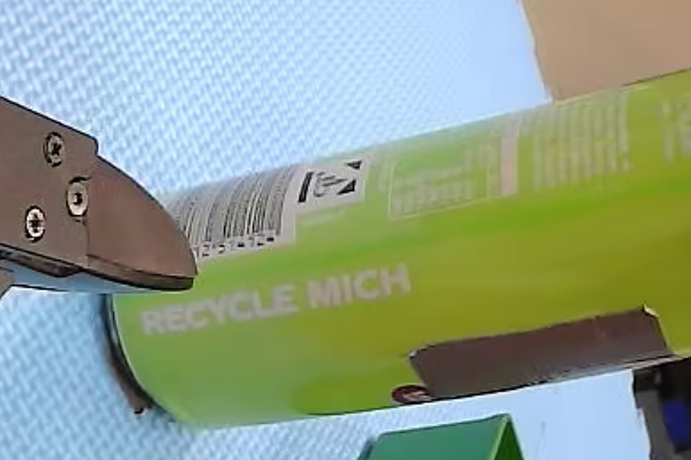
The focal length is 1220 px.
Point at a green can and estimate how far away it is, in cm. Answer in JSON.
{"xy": [605, 231], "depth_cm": 21.3}
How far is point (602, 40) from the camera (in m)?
2.453
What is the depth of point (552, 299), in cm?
21.9
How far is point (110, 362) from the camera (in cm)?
25.6
